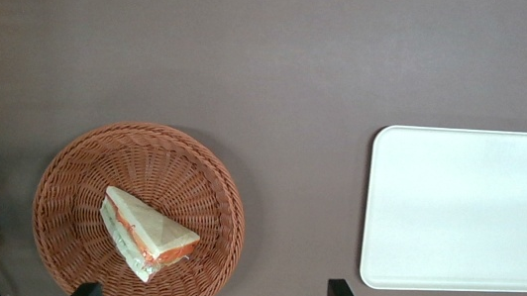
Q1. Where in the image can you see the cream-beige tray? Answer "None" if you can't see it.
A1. (470, 207)

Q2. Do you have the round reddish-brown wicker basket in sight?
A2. Yep

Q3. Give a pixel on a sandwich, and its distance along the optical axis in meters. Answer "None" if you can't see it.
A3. (146, 232), 0.484 m

